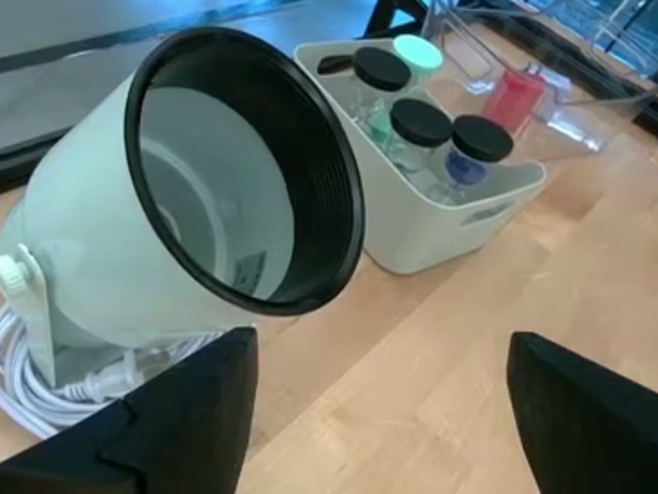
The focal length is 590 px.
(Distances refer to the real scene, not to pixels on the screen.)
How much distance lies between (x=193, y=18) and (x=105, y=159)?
225.6cm

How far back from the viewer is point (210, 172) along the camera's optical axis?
29.2 centimetres

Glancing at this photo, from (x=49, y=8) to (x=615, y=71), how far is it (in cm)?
187.6

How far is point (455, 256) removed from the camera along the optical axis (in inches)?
18.38

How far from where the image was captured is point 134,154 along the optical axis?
0.178 meters

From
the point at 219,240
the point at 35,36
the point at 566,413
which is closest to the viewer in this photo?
the point at 566,413

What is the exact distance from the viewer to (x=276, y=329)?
1.238 feet

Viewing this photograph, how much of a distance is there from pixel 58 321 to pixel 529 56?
0.746m

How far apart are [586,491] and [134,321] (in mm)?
179

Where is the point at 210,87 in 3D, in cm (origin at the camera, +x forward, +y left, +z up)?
(24.4, 5.0, 6.7)

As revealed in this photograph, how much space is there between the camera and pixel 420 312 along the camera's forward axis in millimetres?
426

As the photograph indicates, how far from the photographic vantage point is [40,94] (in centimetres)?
168.6

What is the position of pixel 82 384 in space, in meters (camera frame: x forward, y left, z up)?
(0.281, 0.120, -0.067)

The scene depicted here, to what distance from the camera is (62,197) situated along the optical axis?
211mm

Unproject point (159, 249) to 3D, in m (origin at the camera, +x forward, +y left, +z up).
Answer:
(0.183, 0.053, -0.001)

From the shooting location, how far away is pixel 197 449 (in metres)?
0.073

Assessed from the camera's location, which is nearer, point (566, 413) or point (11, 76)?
point (566, 413)

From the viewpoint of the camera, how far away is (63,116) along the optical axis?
1.659 meters

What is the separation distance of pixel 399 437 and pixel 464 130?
0.212 m

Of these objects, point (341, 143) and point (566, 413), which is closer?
point (566, 413)

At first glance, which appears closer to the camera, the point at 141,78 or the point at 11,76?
the point at 141,78

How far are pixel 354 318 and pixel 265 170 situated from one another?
6.32 inches

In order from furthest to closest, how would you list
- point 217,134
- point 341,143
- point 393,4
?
1. point 393,4
2. point 217,134
3. point 341,143
